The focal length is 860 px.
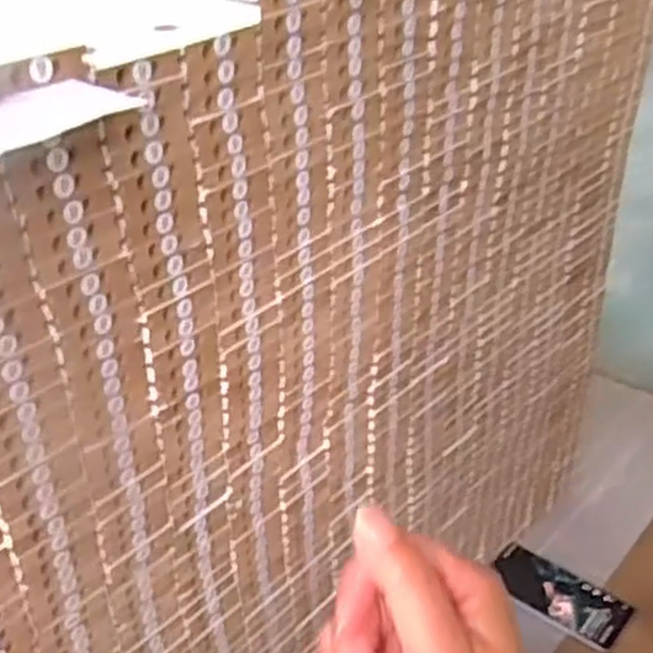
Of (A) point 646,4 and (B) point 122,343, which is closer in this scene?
(B) point 122,343

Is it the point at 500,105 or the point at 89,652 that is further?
the point at 500,105

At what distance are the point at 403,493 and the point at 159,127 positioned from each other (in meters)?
0.452

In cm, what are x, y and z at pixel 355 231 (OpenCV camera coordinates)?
(1.9, -6.1, 57.0)

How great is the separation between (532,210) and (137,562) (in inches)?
18.01

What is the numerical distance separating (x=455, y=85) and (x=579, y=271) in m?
0.357

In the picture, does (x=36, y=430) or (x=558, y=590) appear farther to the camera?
(x=558, y=590)

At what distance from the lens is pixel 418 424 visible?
2.437ft

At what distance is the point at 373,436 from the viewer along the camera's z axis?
691mm

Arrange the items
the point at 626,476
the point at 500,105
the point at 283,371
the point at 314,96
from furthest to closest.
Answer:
the point at 626,476
the point at 500,105
the point at 283,371
the point at 314,96

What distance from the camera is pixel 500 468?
93.7 centimetres

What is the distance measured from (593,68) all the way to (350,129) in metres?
0.327

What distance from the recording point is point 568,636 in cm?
94.5

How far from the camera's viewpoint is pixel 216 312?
1.615 feet

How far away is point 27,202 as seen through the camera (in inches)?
14.85

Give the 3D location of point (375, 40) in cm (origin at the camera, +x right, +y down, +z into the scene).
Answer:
(2.8, -16.6, 52.0)

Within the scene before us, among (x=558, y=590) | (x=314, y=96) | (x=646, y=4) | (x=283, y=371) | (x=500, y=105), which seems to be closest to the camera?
(x=314, y=96)

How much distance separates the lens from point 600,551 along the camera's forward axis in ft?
3.509

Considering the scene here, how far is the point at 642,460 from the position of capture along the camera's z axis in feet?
3.783

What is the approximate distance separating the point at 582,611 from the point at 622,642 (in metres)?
0.056

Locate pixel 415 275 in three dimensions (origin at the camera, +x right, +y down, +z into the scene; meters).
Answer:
(0.067, -0.038, 0.650)

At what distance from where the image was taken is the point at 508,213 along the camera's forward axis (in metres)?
0.732

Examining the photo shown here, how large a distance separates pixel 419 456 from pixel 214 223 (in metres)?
0.370
